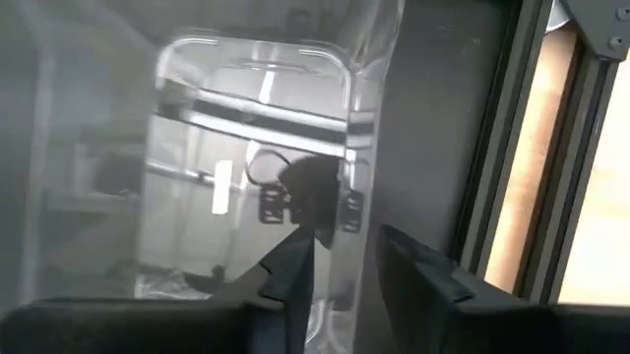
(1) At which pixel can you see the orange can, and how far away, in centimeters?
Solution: I can't answer that: there isn't an orange can in the photo.
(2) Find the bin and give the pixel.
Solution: (246,167)
